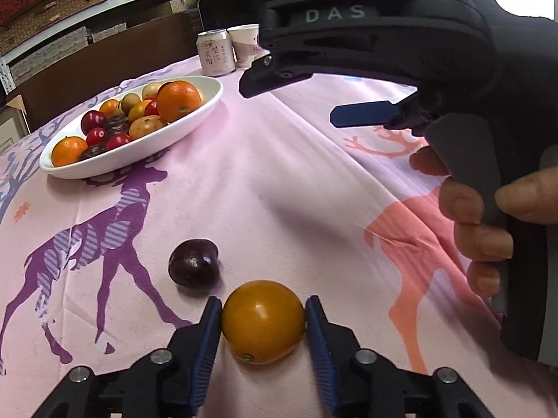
How wide should I open the fingers to get around the dark purple plum? [mm]
=> 28 mm
Not the pixel distance, the real one: how far is the dark purple plum near x=193, y=263 from the white oval plate near x=194, y=118?
A. 170 mm
B. 88 mm
=> A.
Between the small orange fruit and the white oval plate, which is at greater depth?
A. the small orange fruit
B. the white oval plate
=> B.
What's the camera's distance to the dark purple plum?
A. 98 mm
B. 144 mm
C. 211 mm
D. 67 mm
=> B.
